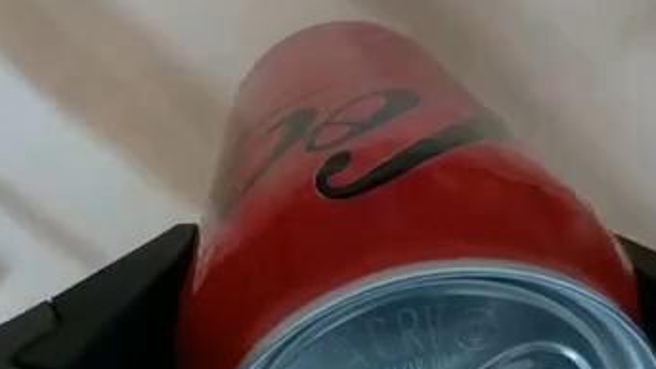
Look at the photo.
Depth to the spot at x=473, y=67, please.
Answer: approx. 0.199 meters
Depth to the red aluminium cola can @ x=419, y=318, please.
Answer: approx. 0.068 meters
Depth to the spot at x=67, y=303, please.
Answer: approx. 0.076 meters
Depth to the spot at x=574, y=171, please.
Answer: approx. 0.215 meters
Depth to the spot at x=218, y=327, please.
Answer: approx. 0.072 meters
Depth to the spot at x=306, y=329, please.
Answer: approx. 0.066 meters
